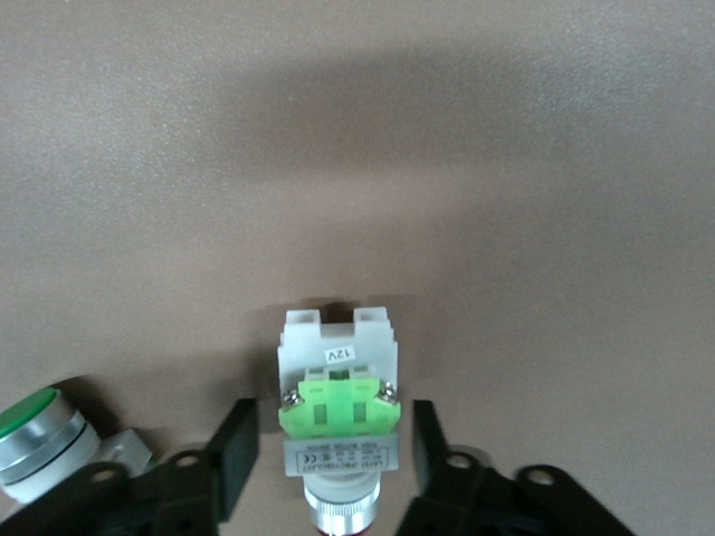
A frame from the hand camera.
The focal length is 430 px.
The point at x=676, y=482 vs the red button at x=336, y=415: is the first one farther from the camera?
yes
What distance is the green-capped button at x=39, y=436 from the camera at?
0.133 meters
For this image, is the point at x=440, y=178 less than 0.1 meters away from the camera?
no
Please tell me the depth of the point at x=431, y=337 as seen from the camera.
0.157 meters
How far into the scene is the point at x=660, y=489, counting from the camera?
0.192 meters
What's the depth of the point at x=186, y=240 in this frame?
0.138 meters
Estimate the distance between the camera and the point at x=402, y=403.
0.166 meters
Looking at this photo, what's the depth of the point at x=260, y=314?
0.149 meters
